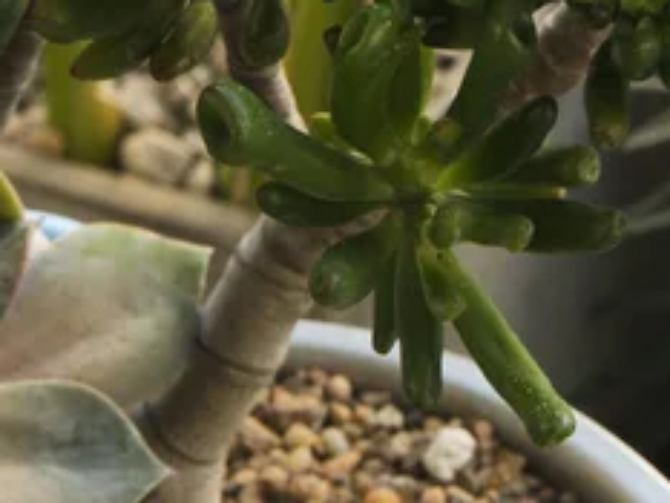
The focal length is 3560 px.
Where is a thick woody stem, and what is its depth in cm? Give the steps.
Pixel: (231, 357)
Edge pixels: (165, 501), (294, 228)
Span in pixels = √((294 - 165)² + (501 - 228)²) = 302 px
True span ≈ 5.4 cm
Depth = focal length · true span / span in pixels = 3560 · 5.4 / 302 = 63.7 cm
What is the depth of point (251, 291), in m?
0.620
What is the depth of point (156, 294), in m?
0.653
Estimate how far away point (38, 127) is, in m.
1.148
